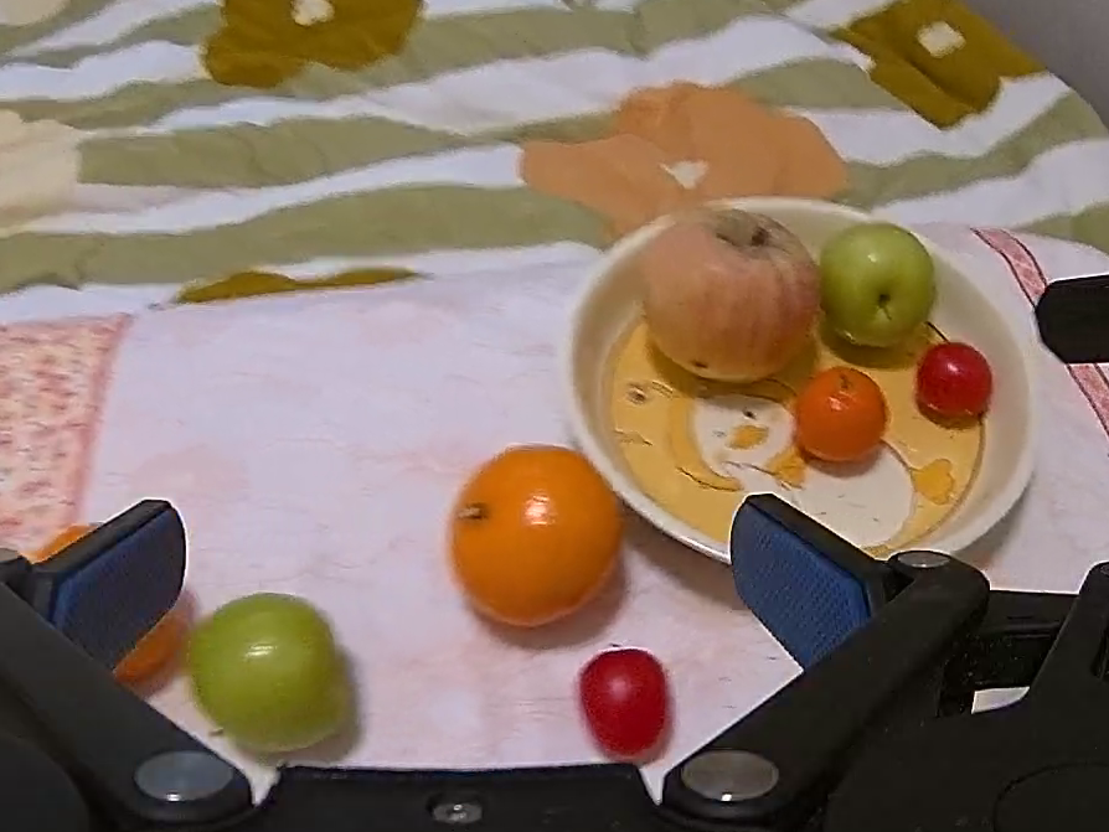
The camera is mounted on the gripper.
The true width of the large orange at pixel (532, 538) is 58 millimeters.
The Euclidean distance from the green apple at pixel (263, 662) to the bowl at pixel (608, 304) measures 208 millimeters.
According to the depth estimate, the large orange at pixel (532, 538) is 286 millimeters from the camera.
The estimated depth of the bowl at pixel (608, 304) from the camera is 391 millimeters.
